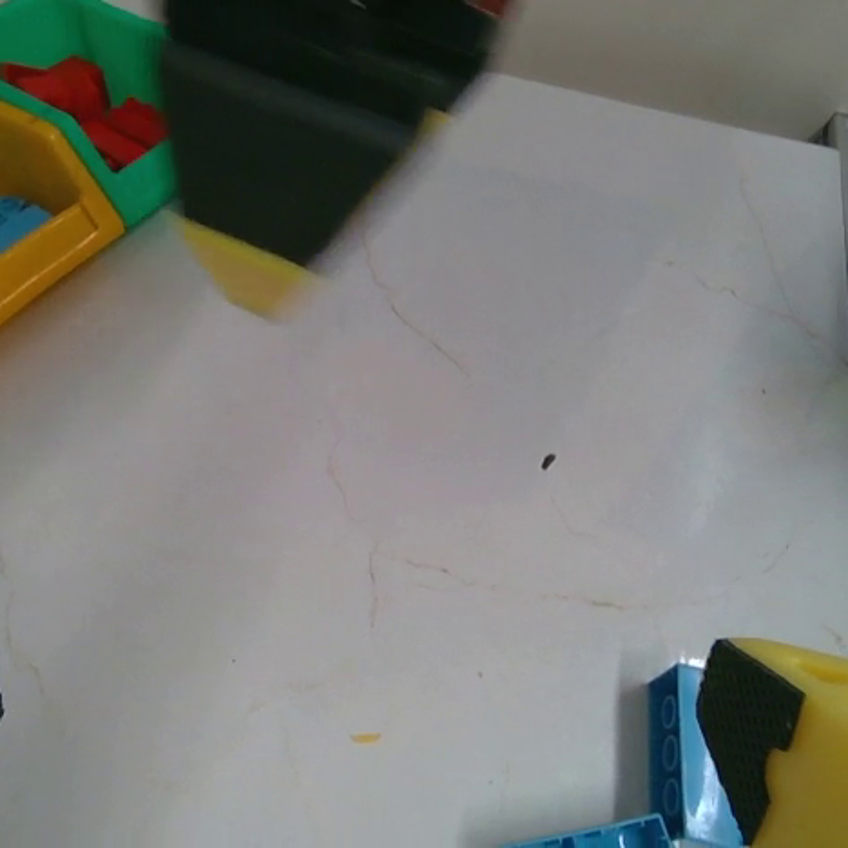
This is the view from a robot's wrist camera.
**Direction check: does moving the blue brick at (22, 223) to the blue lego at (689, 798) mean going left or right in the image?**
right

**The blue brick at (22, 223) is fixed in place. Closer to the camera or farther from it: which way does the blue lego at (689, 798) have to go to reach it?**
farther

**what vertical direction in the picture gets the gripper away from the blue lego at (689, 798), down or up?**
up

